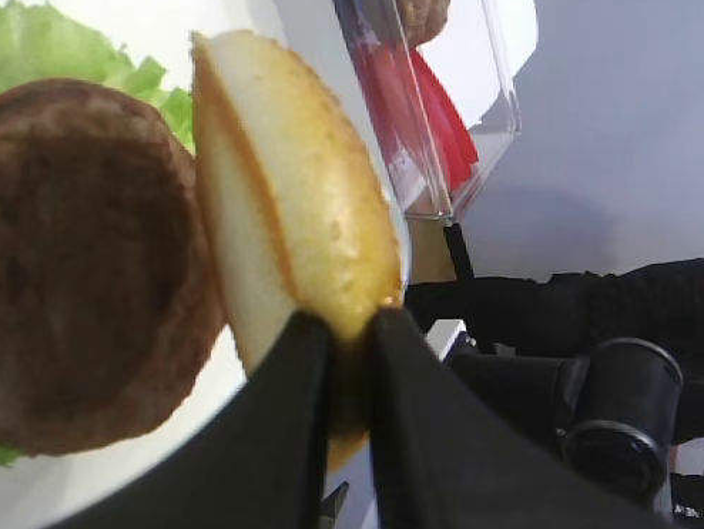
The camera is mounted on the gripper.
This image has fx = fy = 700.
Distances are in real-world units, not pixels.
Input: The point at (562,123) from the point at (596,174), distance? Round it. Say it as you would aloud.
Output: sixteen centimetres
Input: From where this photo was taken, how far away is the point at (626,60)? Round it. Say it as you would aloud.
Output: one hundred sixty-five centimetres
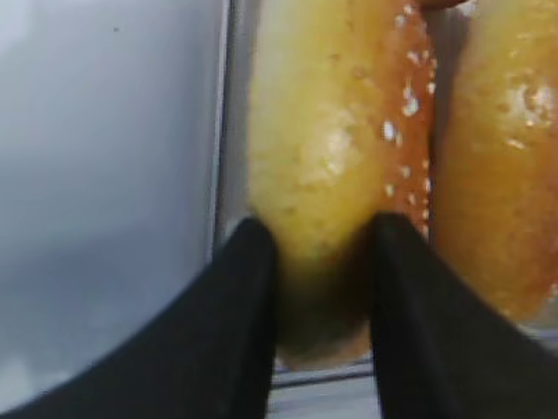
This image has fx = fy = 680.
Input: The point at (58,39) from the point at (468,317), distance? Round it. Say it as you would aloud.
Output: thirteen centimetres
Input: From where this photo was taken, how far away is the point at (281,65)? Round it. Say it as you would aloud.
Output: eleven centimetres
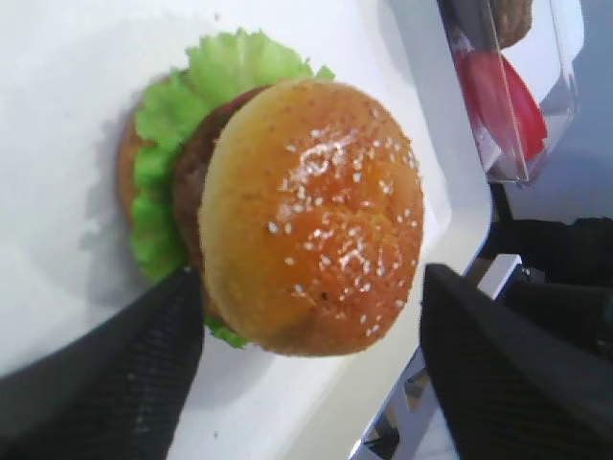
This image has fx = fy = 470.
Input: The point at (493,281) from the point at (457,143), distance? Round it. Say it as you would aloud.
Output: twenty-three centimetres
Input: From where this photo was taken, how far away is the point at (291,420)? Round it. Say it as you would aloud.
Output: twenty-two centimetres
